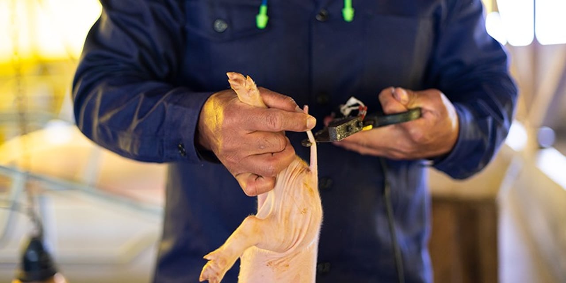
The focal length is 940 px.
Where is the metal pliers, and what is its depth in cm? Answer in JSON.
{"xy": [360, 125], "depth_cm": 105.0}
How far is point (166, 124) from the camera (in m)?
1.110
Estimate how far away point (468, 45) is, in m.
1.396
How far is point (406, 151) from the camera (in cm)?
122.3
